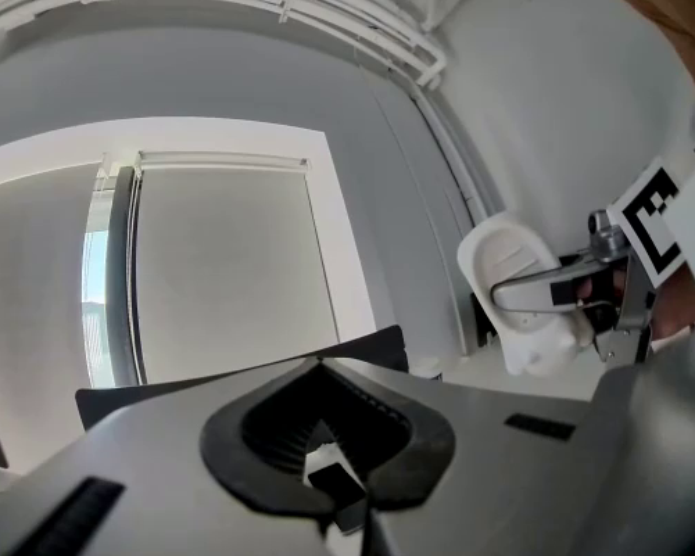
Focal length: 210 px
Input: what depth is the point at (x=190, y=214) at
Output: I'd say 0.602 metres.
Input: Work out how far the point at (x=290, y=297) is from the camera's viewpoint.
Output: That's 0.762 metres.
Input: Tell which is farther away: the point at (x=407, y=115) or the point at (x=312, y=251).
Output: The point at (x=407, y=115) is deeper.
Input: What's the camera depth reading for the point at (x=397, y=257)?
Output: The camera is 0.824 metres from the point at (x=397, y=257).
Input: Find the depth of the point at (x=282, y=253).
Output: Close to 0.775 metres.
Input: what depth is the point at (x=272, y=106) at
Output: Depth: 0.649 metres.
